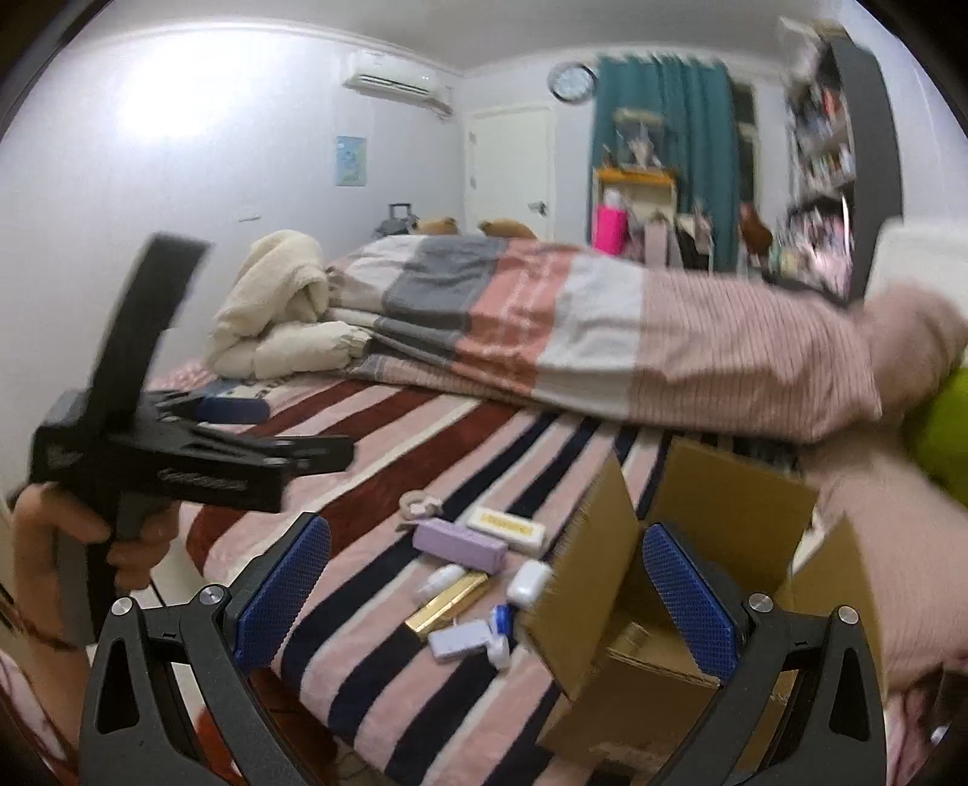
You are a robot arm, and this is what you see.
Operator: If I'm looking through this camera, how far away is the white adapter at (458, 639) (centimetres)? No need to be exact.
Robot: ~27 centimetres
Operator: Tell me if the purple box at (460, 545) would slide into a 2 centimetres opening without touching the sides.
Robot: no
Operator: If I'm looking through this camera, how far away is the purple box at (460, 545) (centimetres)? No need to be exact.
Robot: ~34 centimetres
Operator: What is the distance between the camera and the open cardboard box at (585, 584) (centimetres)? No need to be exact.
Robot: ~17 centimetres
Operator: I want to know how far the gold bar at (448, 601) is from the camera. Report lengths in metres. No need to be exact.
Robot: ~0.30 metres
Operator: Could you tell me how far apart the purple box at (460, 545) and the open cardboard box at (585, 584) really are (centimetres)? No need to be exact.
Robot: ~19 centimetres
